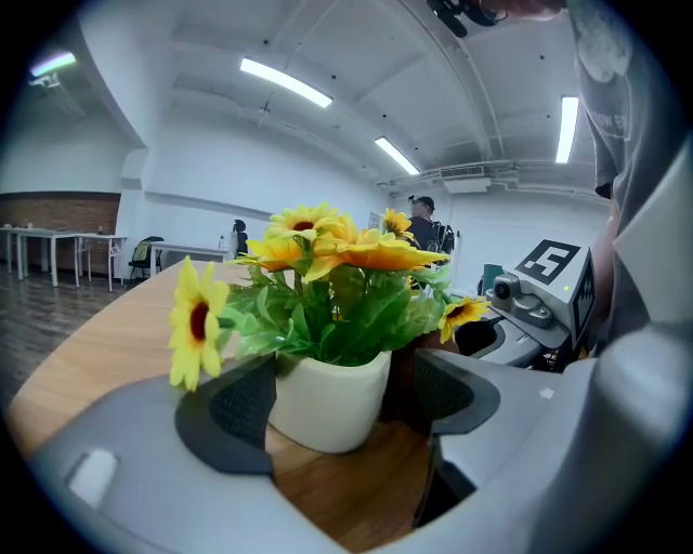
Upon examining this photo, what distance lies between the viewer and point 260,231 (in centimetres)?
281.1

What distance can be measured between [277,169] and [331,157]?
1.32 metres

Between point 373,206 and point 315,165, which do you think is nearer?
point 315,165

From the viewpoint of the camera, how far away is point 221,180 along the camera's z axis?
7.022 ft

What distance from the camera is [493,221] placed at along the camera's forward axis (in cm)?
275.0

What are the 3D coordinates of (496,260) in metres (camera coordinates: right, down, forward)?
(3.163, -0.267, 2.713)

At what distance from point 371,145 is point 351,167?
83.3 cm

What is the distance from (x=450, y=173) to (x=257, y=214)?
154.01 inches

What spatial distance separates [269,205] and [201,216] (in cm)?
121.4

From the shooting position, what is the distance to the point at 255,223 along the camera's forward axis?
8.937 feet

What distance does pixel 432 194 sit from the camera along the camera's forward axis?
12.670 feet

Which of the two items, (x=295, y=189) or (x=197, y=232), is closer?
(x=197, y=232)

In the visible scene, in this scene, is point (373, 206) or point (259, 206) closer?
point (259, 206)

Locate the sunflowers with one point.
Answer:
(348, 250)

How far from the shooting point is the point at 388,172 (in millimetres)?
3836

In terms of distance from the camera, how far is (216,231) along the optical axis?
2.33 m

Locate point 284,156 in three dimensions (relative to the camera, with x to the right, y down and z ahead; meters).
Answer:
(-1.206, -2.272, 2.659)

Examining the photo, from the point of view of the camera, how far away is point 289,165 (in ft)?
9.10
